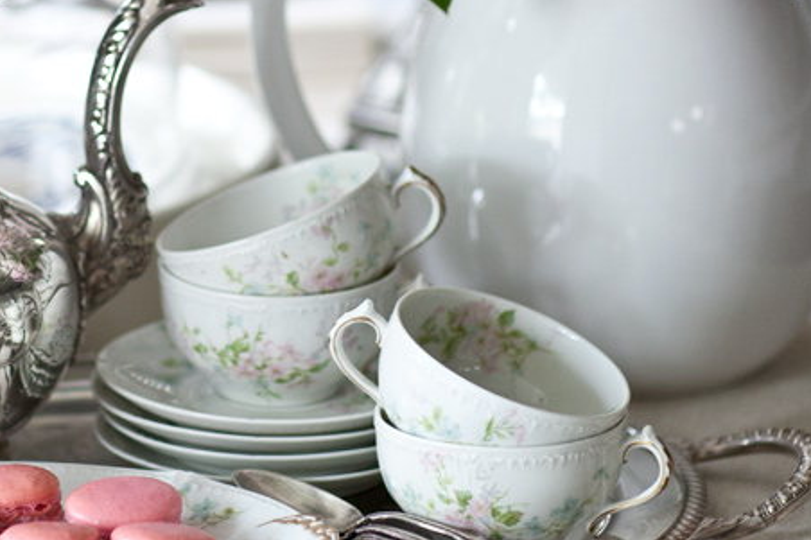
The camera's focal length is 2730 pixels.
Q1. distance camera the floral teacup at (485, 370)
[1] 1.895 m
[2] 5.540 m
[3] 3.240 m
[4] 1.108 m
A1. [4]

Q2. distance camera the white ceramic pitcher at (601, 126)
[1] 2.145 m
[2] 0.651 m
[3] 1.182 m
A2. [3]

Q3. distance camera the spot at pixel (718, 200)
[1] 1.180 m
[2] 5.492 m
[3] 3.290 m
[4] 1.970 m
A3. [1]

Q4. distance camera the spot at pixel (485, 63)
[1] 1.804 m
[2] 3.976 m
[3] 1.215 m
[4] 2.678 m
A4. [3]

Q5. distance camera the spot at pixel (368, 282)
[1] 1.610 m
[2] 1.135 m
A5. [2]

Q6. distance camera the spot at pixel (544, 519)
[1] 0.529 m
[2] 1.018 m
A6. [2]

